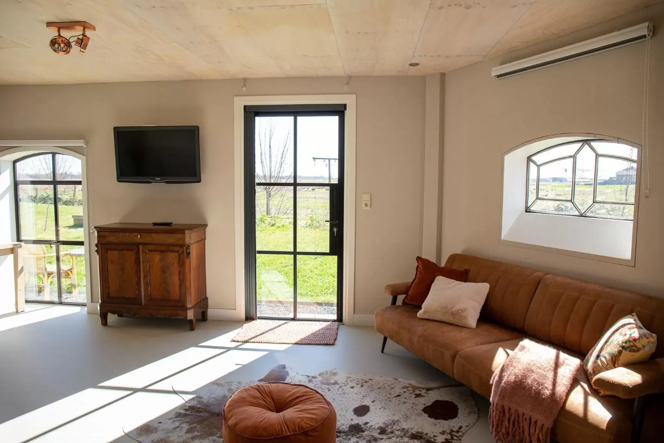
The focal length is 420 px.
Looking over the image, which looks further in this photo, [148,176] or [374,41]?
[148,176]

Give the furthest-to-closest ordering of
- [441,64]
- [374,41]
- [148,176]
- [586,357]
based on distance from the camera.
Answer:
[148,176]
[441,64]
[374,41]
[586,357]

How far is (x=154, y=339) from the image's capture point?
406cm

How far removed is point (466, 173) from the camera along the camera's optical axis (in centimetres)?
397

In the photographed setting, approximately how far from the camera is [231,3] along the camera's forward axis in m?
2.56

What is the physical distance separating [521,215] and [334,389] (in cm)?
222

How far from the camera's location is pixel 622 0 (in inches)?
97.0

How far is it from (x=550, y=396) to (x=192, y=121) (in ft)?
13.4

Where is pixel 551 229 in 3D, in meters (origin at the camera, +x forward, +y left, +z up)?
(3.45, -1.80, -0.07)

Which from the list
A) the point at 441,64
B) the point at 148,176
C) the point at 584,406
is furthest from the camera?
the point at 148,176

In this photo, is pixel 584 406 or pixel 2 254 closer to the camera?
pixel 584 406

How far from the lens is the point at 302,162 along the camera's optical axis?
4.54 meters

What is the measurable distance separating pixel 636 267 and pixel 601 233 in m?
0.50

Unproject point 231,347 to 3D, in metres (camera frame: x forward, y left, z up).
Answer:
(3.85, 0.93, -1.16)

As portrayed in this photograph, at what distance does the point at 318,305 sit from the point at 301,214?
1.03 meters

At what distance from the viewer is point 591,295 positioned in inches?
104

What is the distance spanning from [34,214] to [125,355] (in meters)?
2.71

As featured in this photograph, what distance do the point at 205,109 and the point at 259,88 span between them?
2.09 ft

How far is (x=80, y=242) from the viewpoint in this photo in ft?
16.7

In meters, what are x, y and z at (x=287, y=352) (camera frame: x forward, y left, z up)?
(3.73, 0.40, -1.17)

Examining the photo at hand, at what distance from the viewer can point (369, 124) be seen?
435 cm

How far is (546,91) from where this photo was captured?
3213 mm

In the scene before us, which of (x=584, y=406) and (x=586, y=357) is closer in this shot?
(x=584, y=406)
